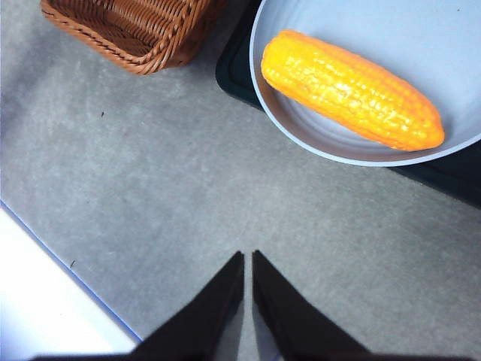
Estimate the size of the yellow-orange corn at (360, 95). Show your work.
Actual size ≈ 13.3 cm
Endpoints: (267, 46), (443, 139)
Apparent size = √((443 - 267)² + (139 - 46)²) = 199 px
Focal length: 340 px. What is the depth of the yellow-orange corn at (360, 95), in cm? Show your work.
Distance = focal length × actual size / apparent size = 340 × 13.3 / 199 = 22.7 cm
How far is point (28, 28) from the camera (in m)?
0.453
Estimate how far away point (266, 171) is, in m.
0.282
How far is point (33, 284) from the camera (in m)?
0.364
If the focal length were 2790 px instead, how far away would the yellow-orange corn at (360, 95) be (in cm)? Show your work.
Distance = focal length × actual size / apparent size = 2790 × 13.3 / 199 = 186.5 cm
